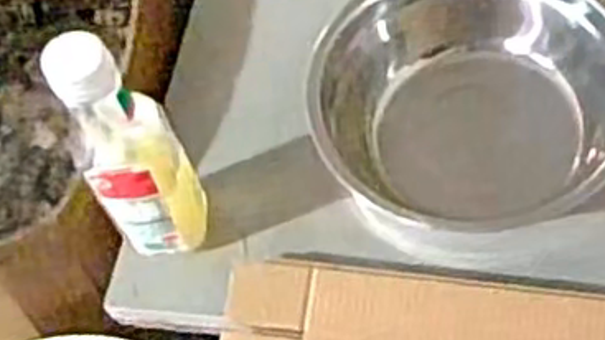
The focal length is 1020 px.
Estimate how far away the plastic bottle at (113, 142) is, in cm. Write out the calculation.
Edge pixels: (64, 31), (181, 252)
Actual size: about 17.5 cm
Apparent size = sqrt((181 - 64)^2 + (252 - 31)^2) = 250 px
Depth = focal length * actual size / apparent size = 1020 * 17.5 / 250 = 71.4 cm
